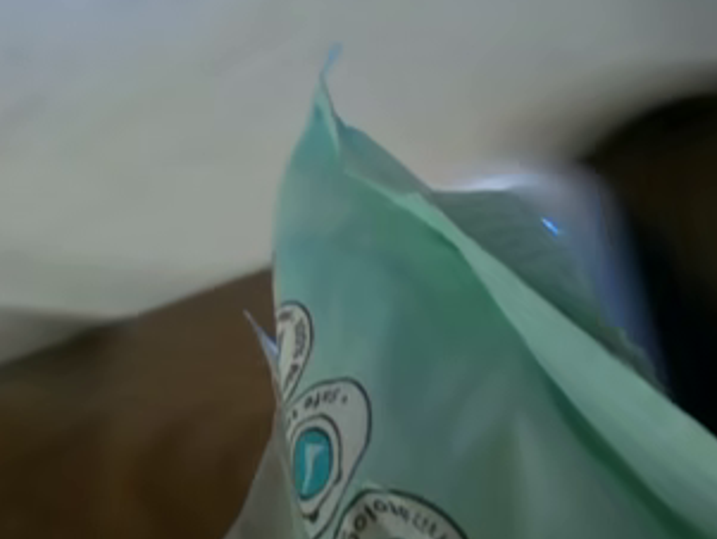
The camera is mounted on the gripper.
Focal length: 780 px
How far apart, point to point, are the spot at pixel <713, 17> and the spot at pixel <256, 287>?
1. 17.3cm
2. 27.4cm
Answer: 2
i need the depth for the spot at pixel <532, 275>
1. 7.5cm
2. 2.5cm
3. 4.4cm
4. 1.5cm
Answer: 1
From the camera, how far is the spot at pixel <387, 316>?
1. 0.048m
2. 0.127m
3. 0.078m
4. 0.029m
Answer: 3
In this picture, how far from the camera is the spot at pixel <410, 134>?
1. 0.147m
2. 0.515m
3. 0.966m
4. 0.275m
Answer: 4
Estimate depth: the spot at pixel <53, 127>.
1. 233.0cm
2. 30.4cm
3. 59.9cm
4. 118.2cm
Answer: 2
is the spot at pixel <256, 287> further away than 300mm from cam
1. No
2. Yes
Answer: 2
